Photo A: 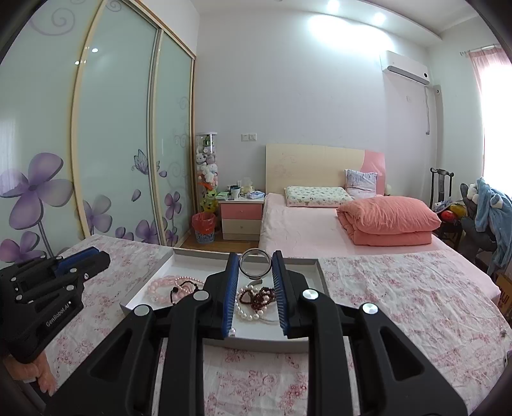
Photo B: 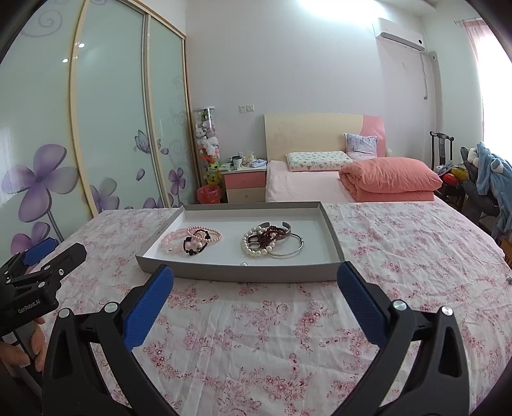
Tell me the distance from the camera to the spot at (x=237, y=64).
1.86 meters
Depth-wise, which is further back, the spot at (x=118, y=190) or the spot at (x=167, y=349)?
The spot at (x=118, y=190)
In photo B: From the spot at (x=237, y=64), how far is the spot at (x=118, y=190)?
1.88 meters
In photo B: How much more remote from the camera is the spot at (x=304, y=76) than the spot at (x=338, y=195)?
0.59 meters
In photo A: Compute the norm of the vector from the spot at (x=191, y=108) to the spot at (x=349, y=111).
1.91 meters
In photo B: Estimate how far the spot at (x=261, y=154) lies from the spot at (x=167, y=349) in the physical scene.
2.28 meters
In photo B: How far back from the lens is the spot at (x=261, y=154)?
2.30 meters
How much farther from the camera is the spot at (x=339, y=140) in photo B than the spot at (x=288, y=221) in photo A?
0.53 meters
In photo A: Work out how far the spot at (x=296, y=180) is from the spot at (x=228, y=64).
1.68 meters
